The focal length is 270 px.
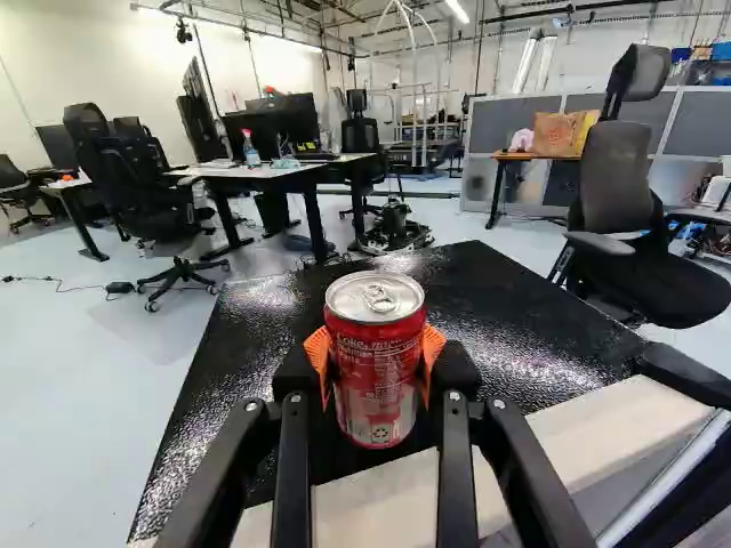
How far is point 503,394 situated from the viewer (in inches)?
9.29

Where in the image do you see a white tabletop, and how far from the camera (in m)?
(267, 171), 1.596 m

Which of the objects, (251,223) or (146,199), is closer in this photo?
(146,199)

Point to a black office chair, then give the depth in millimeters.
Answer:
(617,184), 1104 millimeters

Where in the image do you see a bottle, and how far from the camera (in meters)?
(249, 148), 1.821 meters

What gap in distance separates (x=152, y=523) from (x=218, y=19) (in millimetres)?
7264

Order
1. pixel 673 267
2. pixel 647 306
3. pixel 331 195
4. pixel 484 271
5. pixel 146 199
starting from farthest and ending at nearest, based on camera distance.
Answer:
pixel 331 195, pixel 146 199, pixel 673 267, pixel 647 306, pixel 484 271

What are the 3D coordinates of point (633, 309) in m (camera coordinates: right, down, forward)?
(0.940, 0.084, 0.988)

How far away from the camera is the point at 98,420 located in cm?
111.0

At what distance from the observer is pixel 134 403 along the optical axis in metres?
1.182

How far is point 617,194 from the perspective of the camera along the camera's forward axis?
1113mm

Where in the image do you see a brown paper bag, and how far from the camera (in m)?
(556, 134), 2.230 m

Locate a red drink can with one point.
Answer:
(378, 367)

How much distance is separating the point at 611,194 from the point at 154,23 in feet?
21.905

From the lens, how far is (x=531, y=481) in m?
0.091

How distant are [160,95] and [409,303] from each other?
663.2cm

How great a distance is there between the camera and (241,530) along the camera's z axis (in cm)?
15.9

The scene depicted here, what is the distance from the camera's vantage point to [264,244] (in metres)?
2.772

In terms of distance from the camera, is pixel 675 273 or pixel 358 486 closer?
pixel 358 486

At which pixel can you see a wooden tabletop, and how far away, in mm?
[514,155], 2496 mm

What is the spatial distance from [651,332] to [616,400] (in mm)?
1725

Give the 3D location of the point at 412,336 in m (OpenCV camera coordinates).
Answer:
(0.019, 0.026, 0.145)

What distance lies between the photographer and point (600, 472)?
17.9 centimetres
